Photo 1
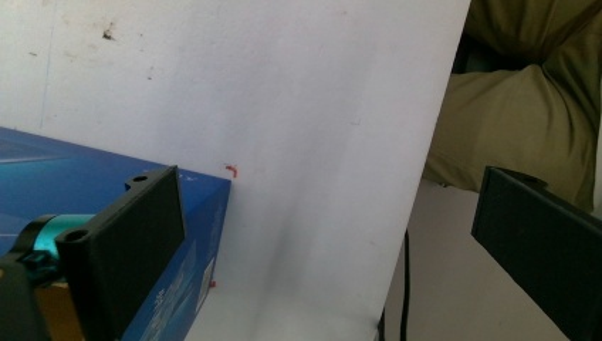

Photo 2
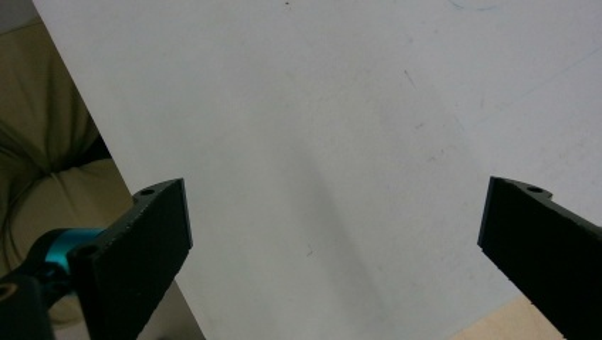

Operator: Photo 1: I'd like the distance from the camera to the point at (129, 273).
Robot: around 72 mm
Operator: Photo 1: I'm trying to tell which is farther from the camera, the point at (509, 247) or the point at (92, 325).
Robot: the point at (509, 247)
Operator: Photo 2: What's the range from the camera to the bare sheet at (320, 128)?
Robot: around 242 mm
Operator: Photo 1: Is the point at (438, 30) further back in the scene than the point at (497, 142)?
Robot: nope
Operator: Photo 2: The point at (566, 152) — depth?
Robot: around 231 mm
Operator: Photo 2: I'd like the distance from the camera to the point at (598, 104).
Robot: around 234 mm
